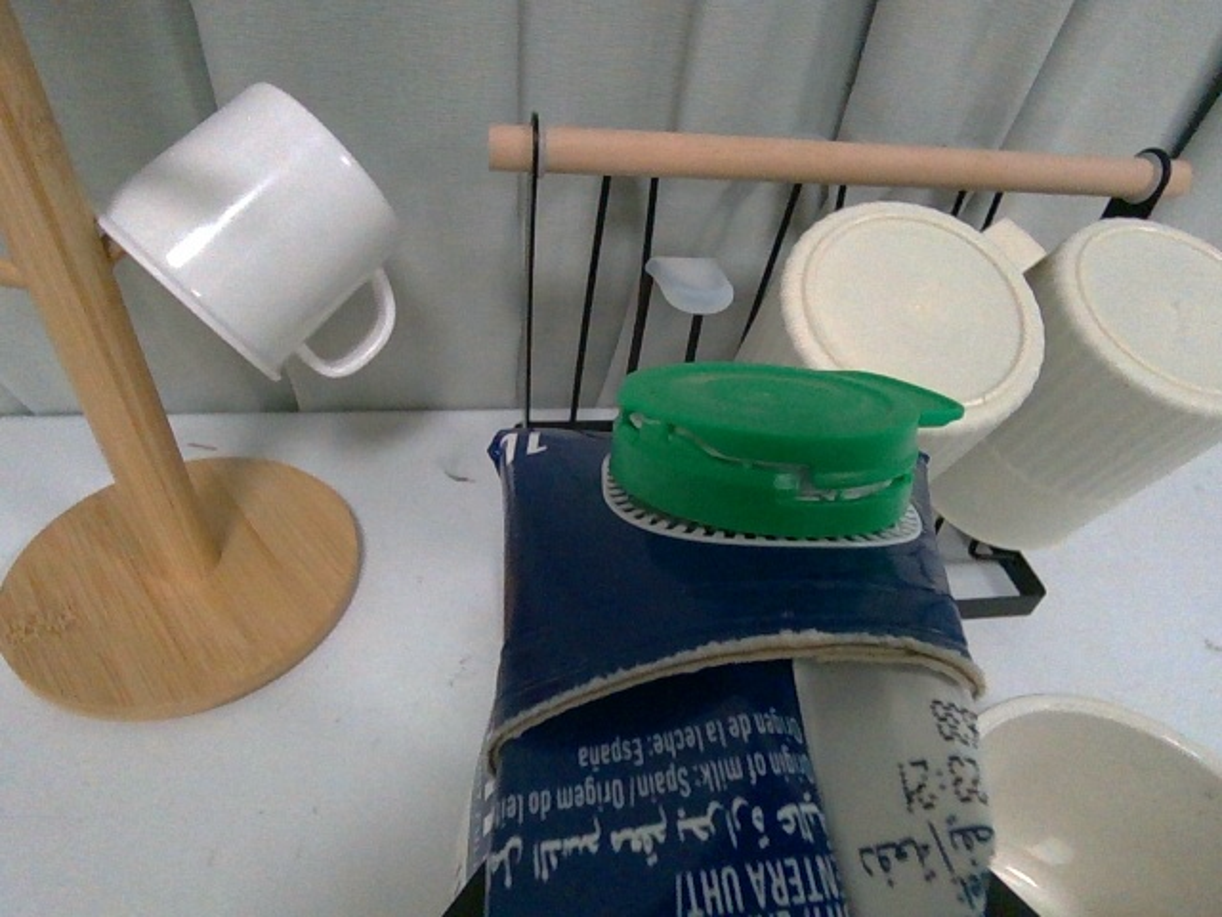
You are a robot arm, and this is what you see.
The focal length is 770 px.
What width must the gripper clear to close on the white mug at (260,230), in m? That'd be about 0.088 m.
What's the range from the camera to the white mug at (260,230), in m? The camera is 0.216 m from the white mug at (260,230).
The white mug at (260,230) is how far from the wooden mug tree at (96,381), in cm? approx 6.9 cm
